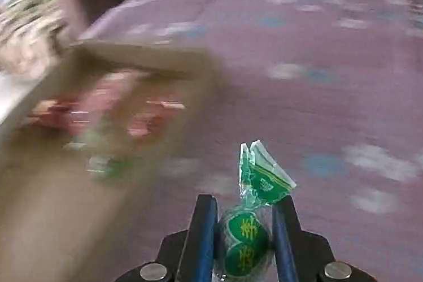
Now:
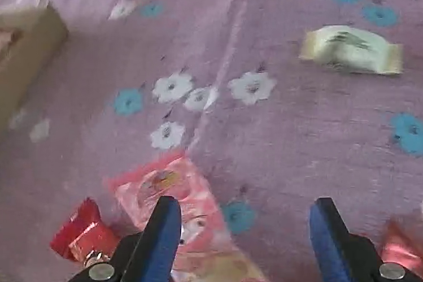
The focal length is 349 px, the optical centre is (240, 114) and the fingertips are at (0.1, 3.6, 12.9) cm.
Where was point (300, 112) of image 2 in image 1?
out of view
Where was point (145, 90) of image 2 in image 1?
[337, 156]
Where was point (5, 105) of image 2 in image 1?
[168, 150]
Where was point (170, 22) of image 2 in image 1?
[341, 91]
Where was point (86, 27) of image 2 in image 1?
[243, 82]
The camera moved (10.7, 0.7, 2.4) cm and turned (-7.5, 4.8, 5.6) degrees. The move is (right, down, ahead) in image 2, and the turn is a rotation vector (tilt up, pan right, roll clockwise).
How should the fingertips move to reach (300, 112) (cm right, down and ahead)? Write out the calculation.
Same point in image 1: out of view, so can't triangulate
Depth by eye ≈ 17.5 cm
Right of the camera = (x − centre x) × depth ÷ focal length = (300 − 240) × 17.5 ÷ 349 = 3.0 cm
Down from the camera = (y − centre y) × depth ÷ focal length = (112 − 114) × 17.5 ÷ 349 = -0.1 cm
Offset = (right, down, depth) − fingertips = (3.0, -0.1, 17.5) − (0.1, 3.6, 12.9) = (2.9, -3.7, 4.6) cm
Between the fingers? no
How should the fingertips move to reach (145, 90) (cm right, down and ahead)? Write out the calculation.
Same point in image 1: (337, 156)
Lens distortion: small
With the camera's turn undone = (337, 156) rotated by (7.5, -4.8, -5.6) degrees = (307, 102)
Disparity in x = 307 − 145 = 162 px
Pixels from centre = 307 − 240 = 67 px
Depth = (focal length × move right − pixels from centre × move ahead) ÷ disparity = (349 × 10.7 − 67 × 2.4) ÷ 162 = (3734.3 − 160.8) ÷ 162 = 3573.5 ÷ 162 = 22.1 cm
Right of the camera = (x − centre x) × depth ÷ focal length = (145 − 240) × 22.1 ÷ 349 = -6.0 cm
Down from the camera = (y − centre y) × depth ÷ focal length = (90 − 114) × 22.1 ÷ 349 = -1.5 cm
Offset = (right, down, depth) − fingertips = (-6.0, -1.5, 22.1) − (0.1, 3.6, 12.9) = (-6.1, -5.1, 9.2) cm
Between the fingers? no
